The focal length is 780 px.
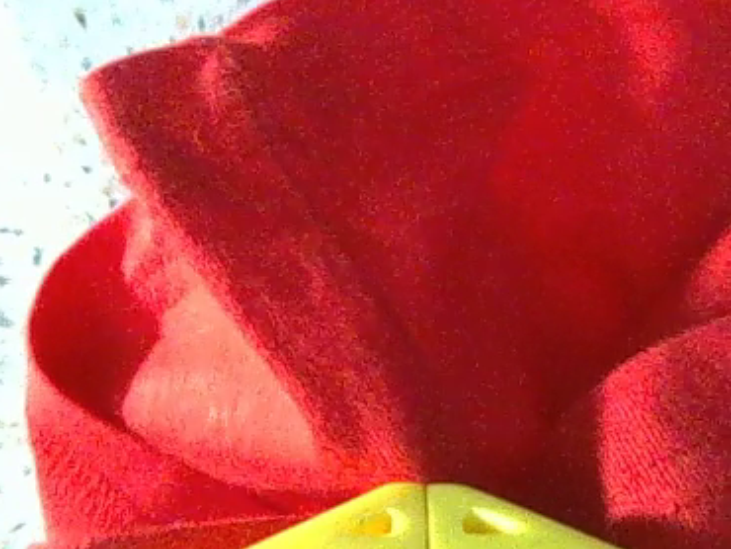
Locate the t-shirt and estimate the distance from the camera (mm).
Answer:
(475, 210), 132 mm

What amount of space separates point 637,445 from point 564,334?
3.4 cm

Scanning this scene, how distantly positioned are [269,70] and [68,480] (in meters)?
0.08

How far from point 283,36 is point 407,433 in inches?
2.72

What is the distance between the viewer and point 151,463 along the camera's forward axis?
0.423ft

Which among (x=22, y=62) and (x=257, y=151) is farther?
(x=22, y=62)

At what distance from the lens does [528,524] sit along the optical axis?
7.9 centimetres

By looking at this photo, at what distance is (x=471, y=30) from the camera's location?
138mm

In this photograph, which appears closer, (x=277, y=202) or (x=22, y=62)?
(x=277, y=202)

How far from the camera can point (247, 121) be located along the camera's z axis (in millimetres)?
118

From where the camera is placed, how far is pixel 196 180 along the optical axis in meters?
0.11

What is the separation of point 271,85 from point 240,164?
16 millimetres

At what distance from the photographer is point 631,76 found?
5.52 inches

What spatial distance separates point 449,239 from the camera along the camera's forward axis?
12.8 cm

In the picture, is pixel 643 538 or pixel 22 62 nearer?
pixel 643 538

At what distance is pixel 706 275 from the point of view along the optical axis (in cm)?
13.6

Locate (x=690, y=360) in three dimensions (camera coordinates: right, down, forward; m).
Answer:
(0.046, 0.012, 0.108)

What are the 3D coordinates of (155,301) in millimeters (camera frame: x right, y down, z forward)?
(-36, 4, 137)
